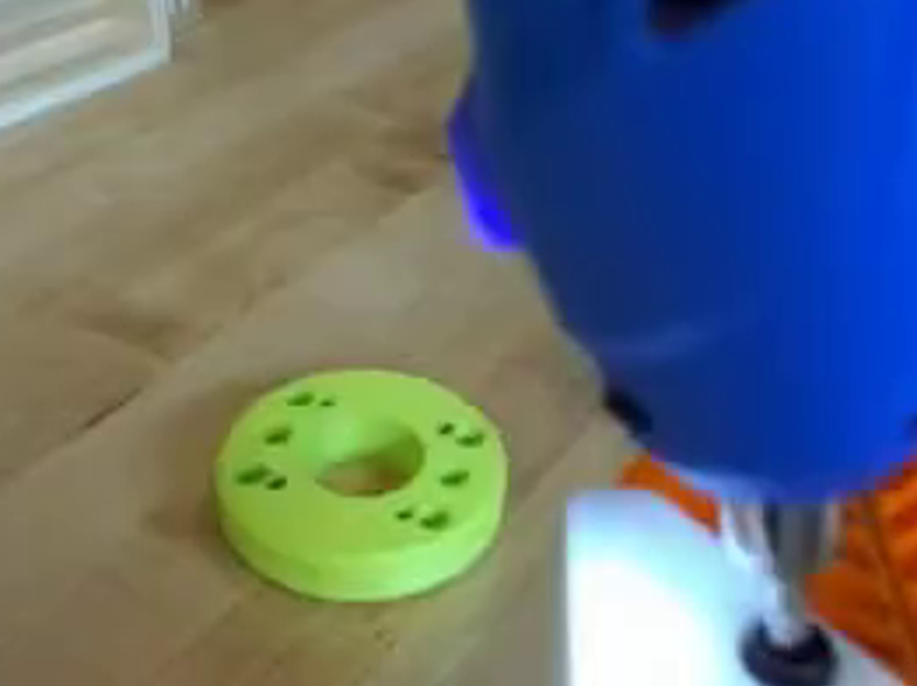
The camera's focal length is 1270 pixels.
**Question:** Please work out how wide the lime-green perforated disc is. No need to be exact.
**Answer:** approx. 88 mm

